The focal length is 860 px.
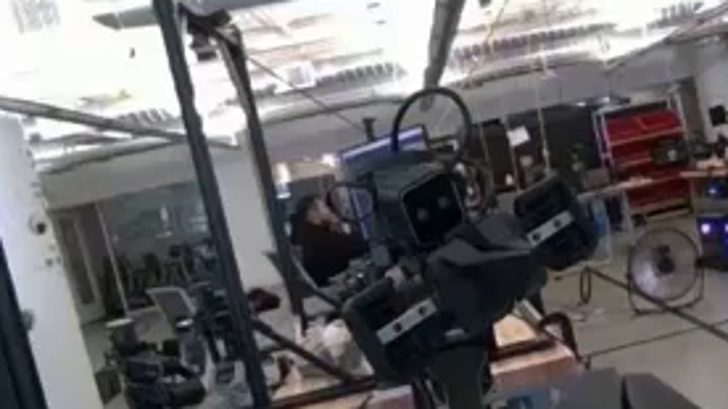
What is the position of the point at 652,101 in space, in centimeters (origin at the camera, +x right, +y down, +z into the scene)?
(197.8, -71.6, 570.8)

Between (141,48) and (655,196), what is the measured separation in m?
3.464

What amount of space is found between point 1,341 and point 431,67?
496.8 cm

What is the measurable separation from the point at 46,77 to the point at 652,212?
393.3cm

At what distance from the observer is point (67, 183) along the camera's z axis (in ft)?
19.048

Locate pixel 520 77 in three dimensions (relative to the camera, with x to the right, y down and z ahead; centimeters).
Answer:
(105.6, -84.6, 572.5)

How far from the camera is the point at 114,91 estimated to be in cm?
572.6

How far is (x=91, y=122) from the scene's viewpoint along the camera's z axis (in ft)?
18.479

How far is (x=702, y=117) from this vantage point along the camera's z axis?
5720 millimetres

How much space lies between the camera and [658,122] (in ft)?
18.542

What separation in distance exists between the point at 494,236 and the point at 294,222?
2.399 metres

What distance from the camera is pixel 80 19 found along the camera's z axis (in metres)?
5.665

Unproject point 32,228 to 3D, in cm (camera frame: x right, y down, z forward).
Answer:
(-190.6, 15.6, 558.3)

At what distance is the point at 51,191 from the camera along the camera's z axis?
5.811 meters

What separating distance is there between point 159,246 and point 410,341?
17.702 feet

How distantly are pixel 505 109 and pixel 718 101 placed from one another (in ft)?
4.952

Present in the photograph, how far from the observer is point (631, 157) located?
5.666 m

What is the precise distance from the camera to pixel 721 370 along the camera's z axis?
4050 mm
